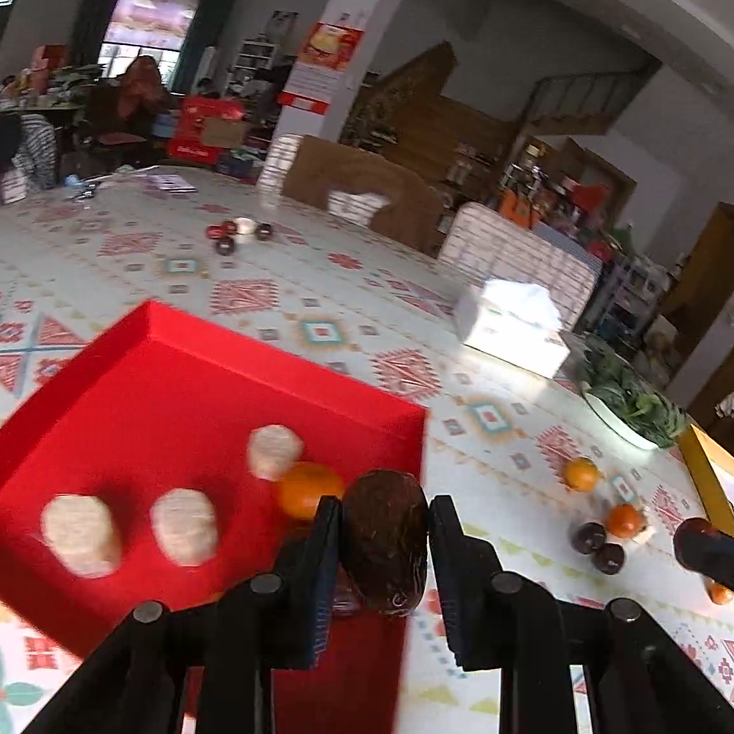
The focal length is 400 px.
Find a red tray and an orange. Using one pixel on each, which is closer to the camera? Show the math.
Red tray: at (157, 407), depth ≈ 23.4 cm
Orange: at (300, 488), depth ≈ 20.2 cm
Depths: 20.2 < 23.4
Closer: orange
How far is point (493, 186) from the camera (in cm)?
255.6
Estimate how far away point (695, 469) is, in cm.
49.8
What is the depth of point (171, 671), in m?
0.06
